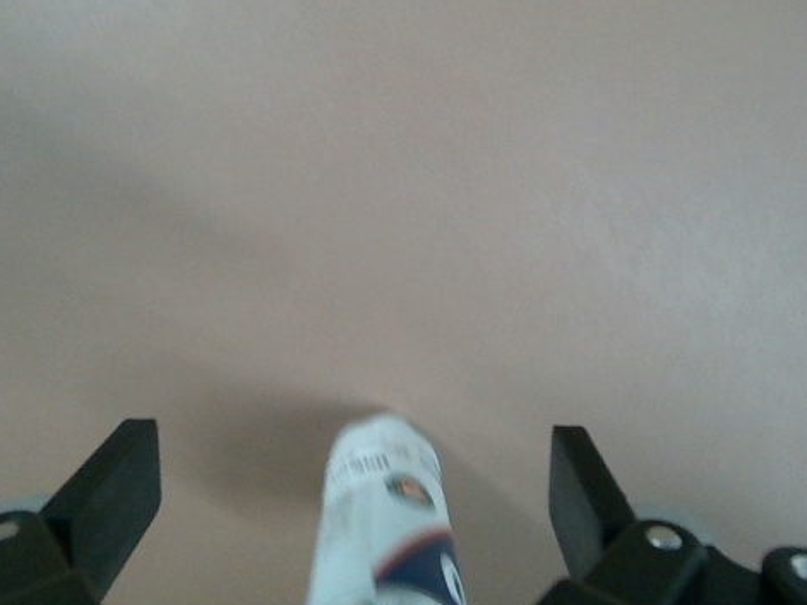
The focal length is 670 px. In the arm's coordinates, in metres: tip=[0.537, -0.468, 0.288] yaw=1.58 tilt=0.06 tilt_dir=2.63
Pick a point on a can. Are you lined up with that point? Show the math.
Can: at (382, 559)
Where the gripper would land: (370, 289)
Gap right in the image ≈ 0.005 m
Gap up in the image ≈ -0.094 m
Image right, in the arm's axes = (cos(yaw), sin(yaw)) = (cos(1.58), sin(1.58)) = (-0.009, 1.000)
Image up, in the arm's axes = (-sin(yaw), cos(yaw)) = (-1.000, -0.009)
Move = gap right * image right + gap up * image up = 0.005 * (-0.009, 1.000) + (-0.094) * (-1.000, -0.009) = (0.094, 0.006) m
New position = tip + move = (0.537, -0.468) + (0.094, 0.006) = (0.631, -0.462) m
Length of the move = sqrt(0.094^2 + 0.006^2) = 0.094 m
Lined up (within 0.02 m)? 0.094 >= 0.02, so no
